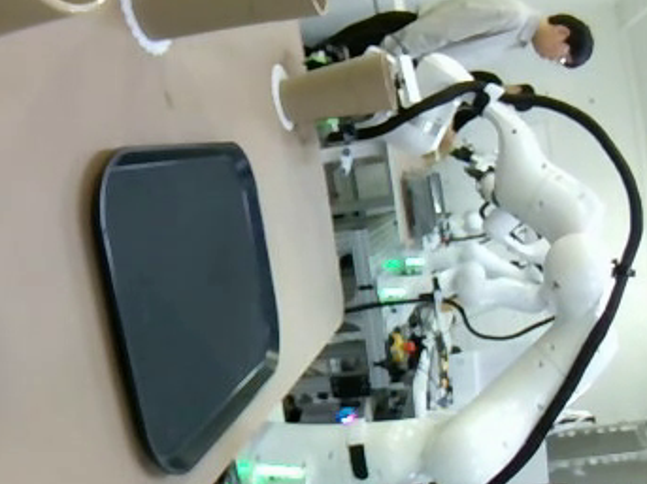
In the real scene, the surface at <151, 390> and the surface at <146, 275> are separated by 9.1 cm, point to point.
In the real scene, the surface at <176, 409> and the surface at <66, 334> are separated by 15.8 cm, point to point.
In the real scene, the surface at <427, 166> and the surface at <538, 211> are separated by 157.7 cm, point to point.
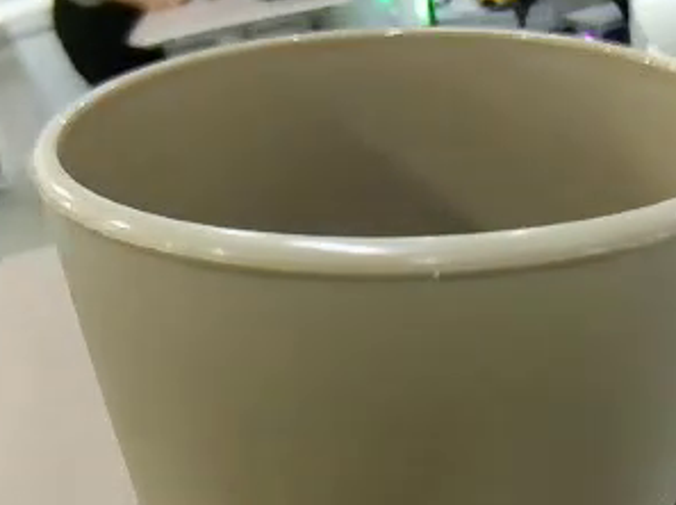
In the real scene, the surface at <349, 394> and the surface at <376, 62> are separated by 7.2 cm, point to point.
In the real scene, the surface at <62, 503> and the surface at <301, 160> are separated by 50.5 cm, point to point.
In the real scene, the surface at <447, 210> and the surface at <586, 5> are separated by 303.8 cm, point to point.
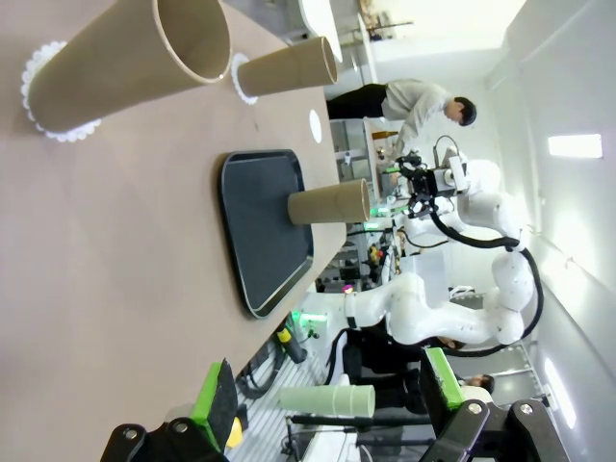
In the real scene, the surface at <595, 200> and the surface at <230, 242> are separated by 280.1 cm, point to point.
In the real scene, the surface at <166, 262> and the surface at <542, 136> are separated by 362.7 cm, point to point.
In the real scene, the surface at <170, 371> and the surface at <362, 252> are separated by 224.9 cm, point to point.
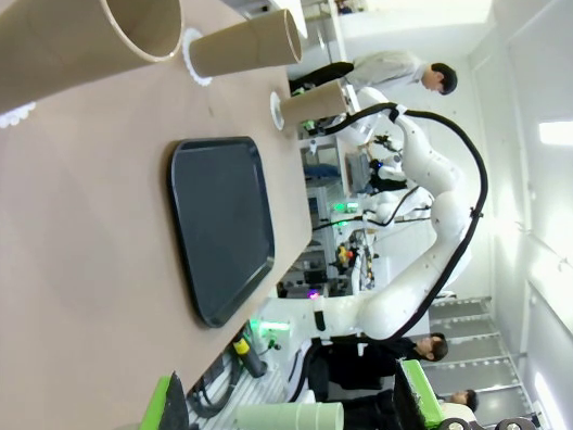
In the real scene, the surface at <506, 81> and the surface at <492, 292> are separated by 277.8 cm, point to point.
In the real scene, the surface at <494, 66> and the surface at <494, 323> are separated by 315.3 cm, point to point.
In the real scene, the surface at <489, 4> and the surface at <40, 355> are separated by 439.9 cm, point to point.
